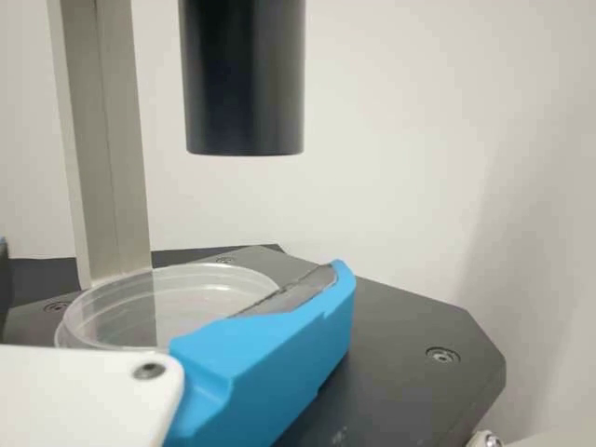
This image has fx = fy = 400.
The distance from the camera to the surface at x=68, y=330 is 14.6 cm.
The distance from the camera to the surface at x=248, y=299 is 17.0 cm.
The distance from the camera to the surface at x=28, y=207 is 73.0 cm.
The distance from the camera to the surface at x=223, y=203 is 73.0 cm.
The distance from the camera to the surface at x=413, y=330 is 17.1 cm.
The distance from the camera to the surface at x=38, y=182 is 71.4 cm.
